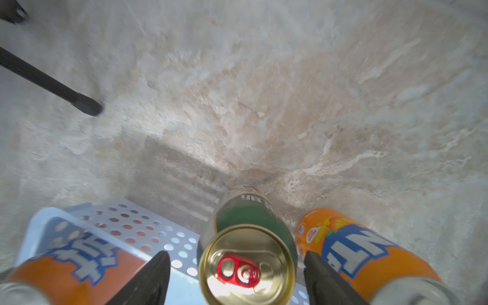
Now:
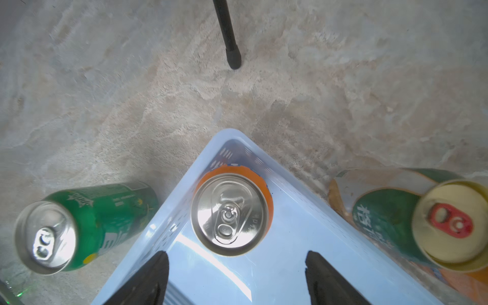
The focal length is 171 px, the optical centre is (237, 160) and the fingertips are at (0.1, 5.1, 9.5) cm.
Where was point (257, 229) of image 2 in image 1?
out of view
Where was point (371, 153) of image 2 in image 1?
[254, 164]
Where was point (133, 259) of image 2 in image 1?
out of view
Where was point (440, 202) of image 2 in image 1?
[227, 253]
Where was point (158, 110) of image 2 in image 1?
[34, 178]
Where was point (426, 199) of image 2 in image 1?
[209, 253]
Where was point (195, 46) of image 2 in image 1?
[52, 101]
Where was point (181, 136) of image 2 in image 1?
[64, 199]
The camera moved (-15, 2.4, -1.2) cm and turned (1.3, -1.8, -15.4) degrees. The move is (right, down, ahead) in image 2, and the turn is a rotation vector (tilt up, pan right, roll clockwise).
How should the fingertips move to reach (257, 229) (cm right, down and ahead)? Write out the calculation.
Same point in image 1: out of view, so can't triangulate
Estimated depth ≈ 12.1 cm
Right of the camera ≈ 1.4 cm
Down from the camera ≈ 4.5 cm
From the fingertips = (right, down, depth) − fingertips = (1.4, 4.5, 12.1) − (0.1, 5.1, 9.5) = (1.3, -0.6, 2.6) cm
Would closing now pinch that exact spot? no
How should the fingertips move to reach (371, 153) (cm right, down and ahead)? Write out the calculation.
Same point in image 1: (254, 164)
Lens distortion: small
Without the rotation = (254, 164) rotated by (-1.3, 1.8, 15.4) degrees = (257, 173)
Parallax in x = 257 − 371 = -114 px
Pixels from centre = 257 − 237 = 20 px
Depth = (focal length × move right − pixels from centre × move ahead) ÷ parallax = (171 × (-15) − 20 × (-1.2)) ÷ (-114) = (-2565 − (-24)) ÷ (-114) = -2541 ÷ (-114) = 22.3 cm
Right of the camera = (x − centre x) × depth ÷ focal length = (371 − 237) × 22.3 ÷ 171 = 17.5 cm
Down from the camera = (y − centre y) × depth ÷ focal length = (153 − 160) × 22.3 ÷ 171 = -0.9 cm
From the fingertips = (right, down, depth) − fingertips = (17.5, -0.9, 22.3) − (0.1, 5.1, 9.5) = (17.4, -6.0, 12.8) cm
Would closing now pinch that exact spot? no
